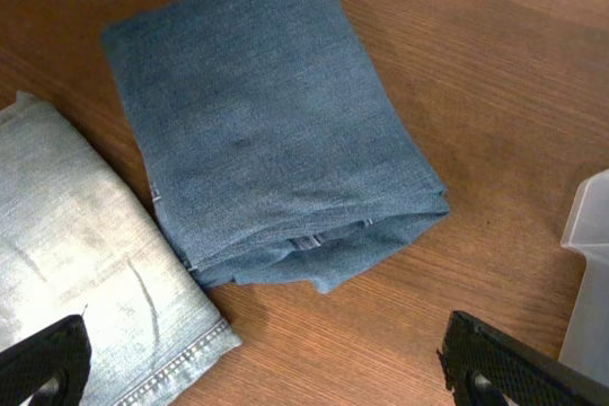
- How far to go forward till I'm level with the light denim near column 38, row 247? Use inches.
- 5.8in
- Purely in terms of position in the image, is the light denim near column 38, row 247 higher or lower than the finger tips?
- Higher
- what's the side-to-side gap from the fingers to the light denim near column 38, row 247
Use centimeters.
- Left 16.3cm
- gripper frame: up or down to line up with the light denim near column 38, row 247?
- Down
